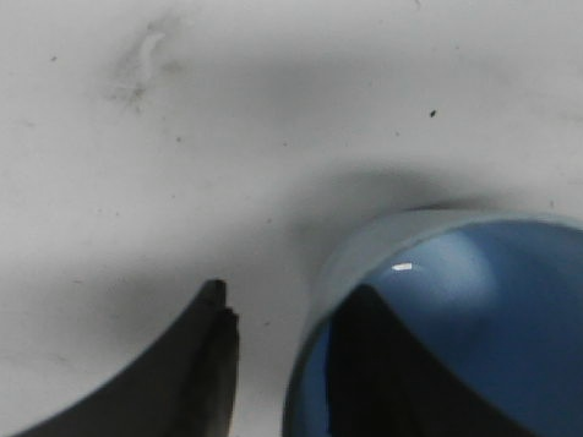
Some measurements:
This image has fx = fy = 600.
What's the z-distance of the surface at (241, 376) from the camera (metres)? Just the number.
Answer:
0.183
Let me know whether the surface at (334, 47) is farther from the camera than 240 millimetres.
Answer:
No.
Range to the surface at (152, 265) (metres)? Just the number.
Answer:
0.178
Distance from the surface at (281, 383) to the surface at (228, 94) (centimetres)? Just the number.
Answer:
8.7
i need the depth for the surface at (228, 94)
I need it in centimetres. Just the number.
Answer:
17.3
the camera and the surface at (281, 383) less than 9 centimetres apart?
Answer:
No.
